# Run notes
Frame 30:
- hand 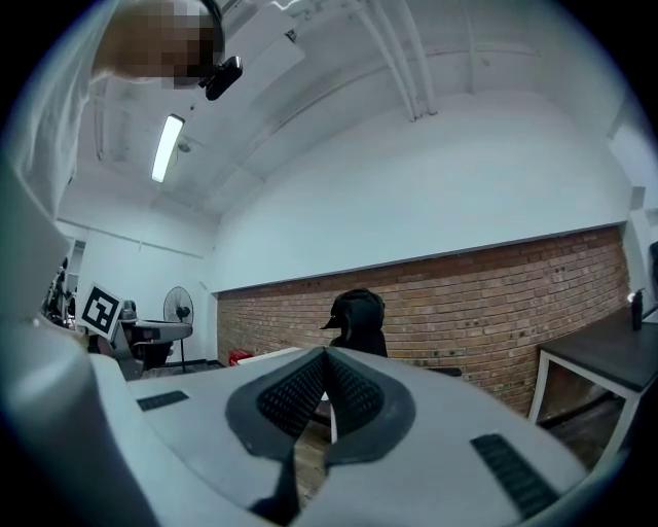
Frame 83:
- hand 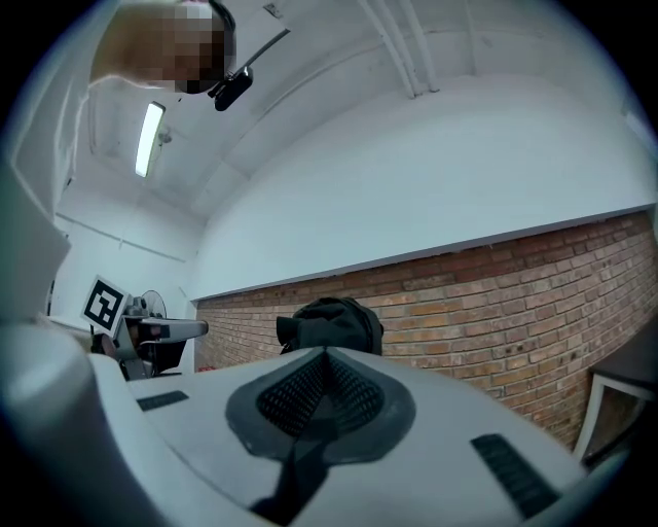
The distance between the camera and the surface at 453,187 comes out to fifty-five centimetres.
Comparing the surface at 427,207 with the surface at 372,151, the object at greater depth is the surface at 372,151.
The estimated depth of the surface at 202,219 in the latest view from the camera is two hundred sixty centimetres.
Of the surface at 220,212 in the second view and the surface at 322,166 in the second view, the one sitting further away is the surface at 220,212 in the second view.
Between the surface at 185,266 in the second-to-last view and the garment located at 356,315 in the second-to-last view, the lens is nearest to the garment located at 356,315 in the second-to-last view.
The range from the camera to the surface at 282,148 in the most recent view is one hundred fifty-four centimetres.
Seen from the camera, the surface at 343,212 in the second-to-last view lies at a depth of one hundred twenty-seven centimetres.
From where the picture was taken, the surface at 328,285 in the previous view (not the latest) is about one hundred thirty-six centimetres away.
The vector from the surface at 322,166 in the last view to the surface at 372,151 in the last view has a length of forty centimetres.
